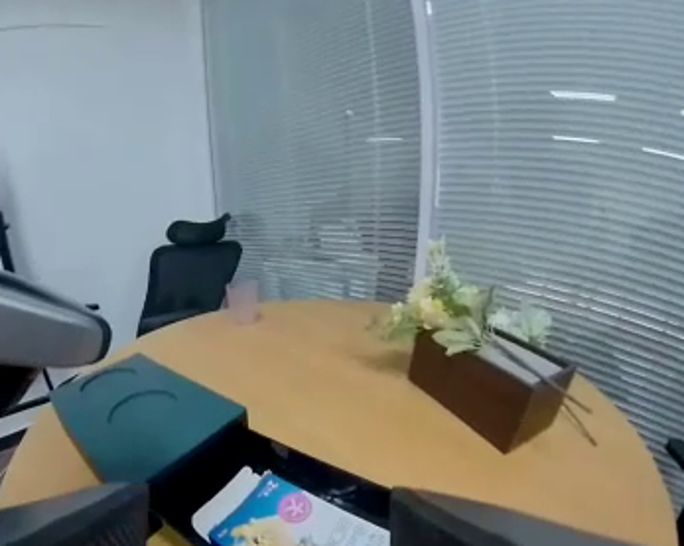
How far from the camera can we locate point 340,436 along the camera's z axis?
333 millimetres

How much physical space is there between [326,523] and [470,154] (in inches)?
32.93

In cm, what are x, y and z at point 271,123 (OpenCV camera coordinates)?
(-25.7, -61.1, 116.1)

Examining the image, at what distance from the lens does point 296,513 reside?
0.198m

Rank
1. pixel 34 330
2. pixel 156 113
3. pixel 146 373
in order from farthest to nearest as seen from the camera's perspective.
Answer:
pixel 156 113 → pixel 146 373 → pixel 34 330

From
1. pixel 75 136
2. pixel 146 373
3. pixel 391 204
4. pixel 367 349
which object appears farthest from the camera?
pixel 75 136

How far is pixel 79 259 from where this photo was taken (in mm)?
1085

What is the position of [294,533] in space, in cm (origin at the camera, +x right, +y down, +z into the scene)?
(-2.7, 20.6, 17.9)

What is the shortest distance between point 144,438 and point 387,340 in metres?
0.379

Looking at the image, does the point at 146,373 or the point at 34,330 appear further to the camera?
the point at 146,373

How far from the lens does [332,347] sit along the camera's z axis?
584 mm

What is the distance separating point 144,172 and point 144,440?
1475 millimetres

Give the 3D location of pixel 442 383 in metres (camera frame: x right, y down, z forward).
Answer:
(0.150, 0.152, 0.413)

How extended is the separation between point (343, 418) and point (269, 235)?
1.024 m

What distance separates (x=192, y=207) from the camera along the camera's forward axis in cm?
143.3

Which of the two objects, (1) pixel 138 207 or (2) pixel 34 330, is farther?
(1) pixel 138 207

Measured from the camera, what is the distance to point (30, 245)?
918 millimetres

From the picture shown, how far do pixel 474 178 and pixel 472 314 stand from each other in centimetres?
50.0

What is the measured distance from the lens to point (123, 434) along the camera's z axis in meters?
0.203

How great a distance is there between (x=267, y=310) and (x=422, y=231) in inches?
18.98

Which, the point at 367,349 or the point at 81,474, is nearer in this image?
the point at 81,474

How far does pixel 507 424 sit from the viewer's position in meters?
0.320

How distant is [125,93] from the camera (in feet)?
3.823
